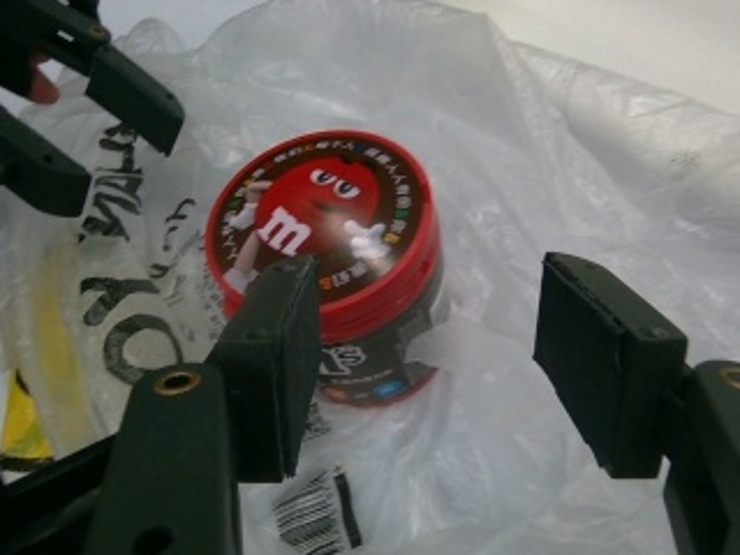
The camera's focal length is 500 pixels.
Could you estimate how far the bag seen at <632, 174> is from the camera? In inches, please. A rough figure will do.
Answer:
It's 8 in away.
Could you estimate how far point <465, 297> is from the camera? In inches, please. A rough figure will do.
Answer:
It's 8 in away.
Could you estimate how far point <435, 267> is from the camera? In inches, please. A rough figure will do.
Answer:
It's 6 in away.
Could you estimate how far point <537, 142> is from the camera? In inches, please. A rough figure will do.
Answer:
It's 9 in away.
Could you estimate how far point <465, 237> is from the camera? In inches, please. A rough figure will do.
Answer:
It's 8 in away.
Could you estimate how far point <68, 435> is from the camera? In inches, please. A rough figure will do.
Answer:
It's 7 in away.
